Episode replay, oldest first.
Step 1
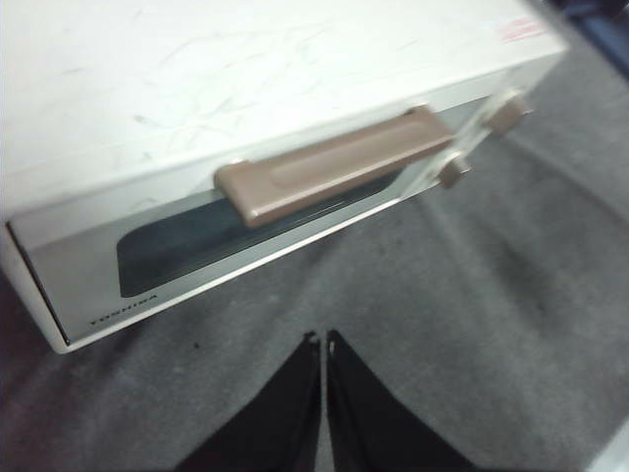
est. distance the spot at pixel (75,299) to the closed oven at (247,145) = 4.9 inches
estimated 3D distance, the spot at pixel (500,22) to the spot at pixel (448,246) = 9.0 inches
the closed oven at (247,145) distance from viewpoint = 7.4 inches
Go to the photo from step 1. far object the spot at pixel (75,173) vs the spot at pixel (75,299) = the spot at pixel (75,299)
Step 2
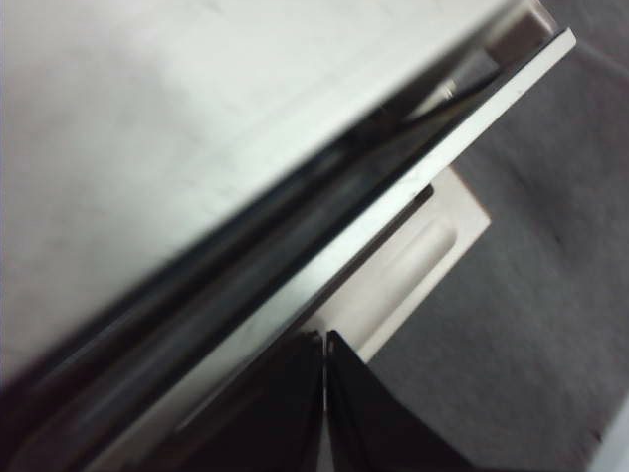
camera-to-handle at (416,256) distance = 5.3 inches
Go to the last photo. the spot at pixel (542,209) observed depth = 15.6 inches
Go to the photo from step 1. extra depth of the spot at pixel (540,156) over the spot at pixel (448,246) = 5.1 inches
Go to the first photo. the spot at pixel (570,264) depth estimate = 20.5 inches
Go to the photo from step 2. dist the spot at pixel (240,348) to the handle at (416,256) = 2.5 inches
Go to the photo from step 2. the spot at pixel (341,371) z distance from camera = 3.7 inches
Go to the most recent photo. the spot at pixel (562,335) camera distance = 14.4 inches
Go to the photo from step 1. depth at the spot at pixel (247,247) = 12.4 inches
